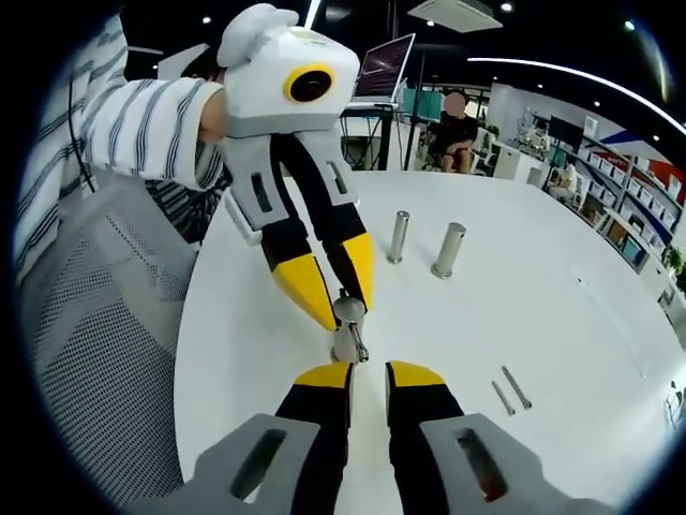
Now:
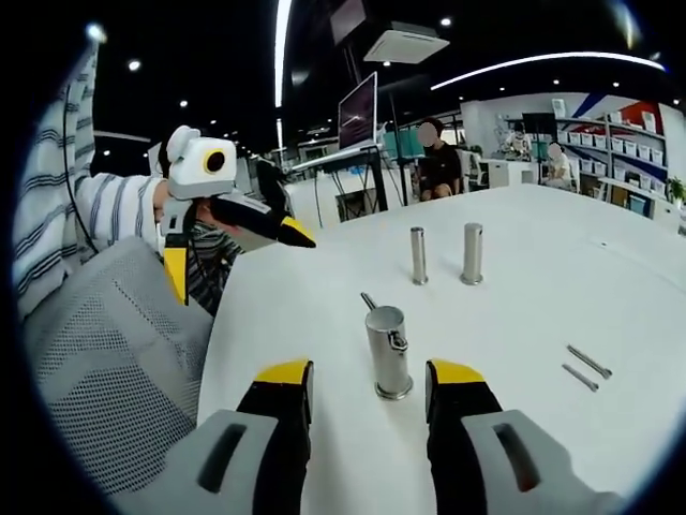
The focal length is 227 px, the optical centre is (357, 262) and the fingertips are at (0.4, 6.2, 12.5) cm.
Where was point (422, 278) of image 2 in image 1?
[397, 257]
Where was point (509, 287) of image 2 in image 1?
[472, 290]
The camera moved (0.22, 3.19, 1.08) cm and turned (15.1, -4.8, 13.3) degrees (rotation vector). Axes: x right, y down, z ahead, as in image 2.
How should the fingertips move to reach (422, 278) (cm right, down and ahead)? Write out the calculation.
Same point in image 1: (397, 257)
Lens distortion: small
With the camera's turn undone = (397, 257) rotated by (-15.1, 4.8, -13.3) degrees = (423, 306)
Parallax in y = 306 − 278 = 28 px
Pixels from centre = 306 − 262 = 44 px
Depth = (focal length × move down − pixels from centre × move ahead) / parallax = (227 × 3.19 − 44 × 1.08) / 28 = (724.13 − 47.52) / 28 = 676.61 / 28 = 24.2 cm
Right of the camera ≈ 7.1 cm
Down from the camera ≈ 1.8 cm
From the fingertips = (right, down, depth) − fingertips = (7.1, 1.8, 24.2) − (0.4, 6.2, 12.5) = (6.7, -4.4, 11.7) cm
If I closed now, would that point be between the fingertips? no
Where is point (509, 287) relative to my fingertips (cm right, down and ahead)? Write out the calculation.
Same point in image 1: (472, 290)
Lens distortion: too large to triangulate
Depth ≈ 20.2 cm
Right of the camera ≈ 16.2 cm
Down from the camera ≈ 2.7 cm
From the fingertips = (right, down, depth) − fingertips = (16.2, 2.7, 20.2) − (0.4, 6.2, 12.5) = (15.8, -3.5, 7.7) cm
If I closed now, would that point be between the fingertips? no
